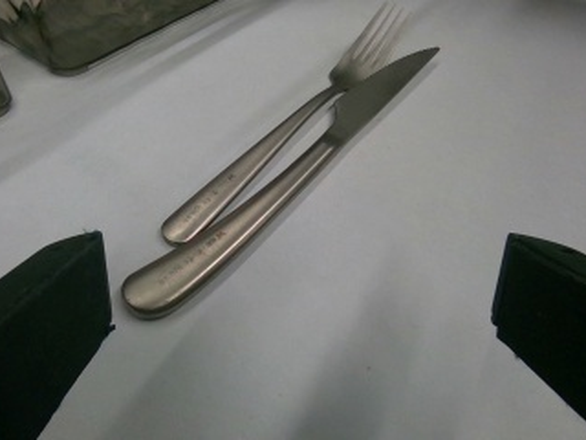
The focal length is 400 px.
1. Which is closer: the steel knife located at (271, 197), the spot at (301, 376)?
the spot at (301, 376)
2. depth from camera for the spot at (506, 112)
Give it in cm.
23.5 cm
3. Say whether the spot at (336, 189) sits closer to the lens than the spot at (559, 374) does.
no
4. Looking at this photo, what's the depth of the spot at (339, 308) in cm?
13.9 cm
